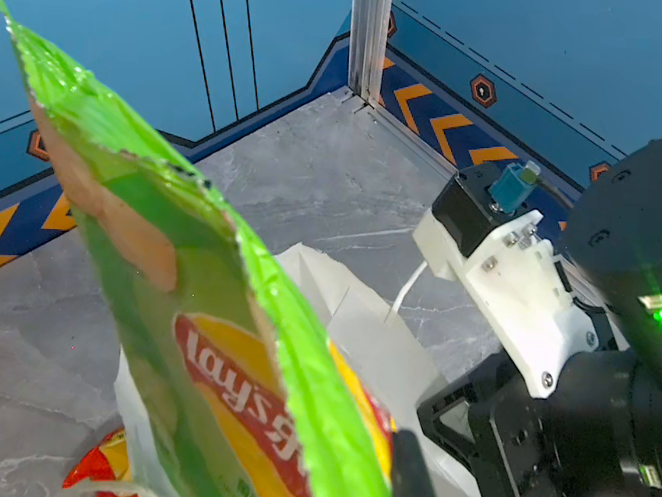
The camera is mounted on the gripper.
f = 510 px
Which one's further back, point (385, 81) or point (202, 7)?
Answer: I'd go with point (385, 81).
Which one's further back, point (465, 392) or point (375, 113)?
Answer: I'd go with point (375, 113).
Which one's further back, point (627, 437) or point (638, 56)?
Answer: I'd go with point (638, 56).
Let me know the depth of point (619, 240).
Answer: 13.5cm, roughly.
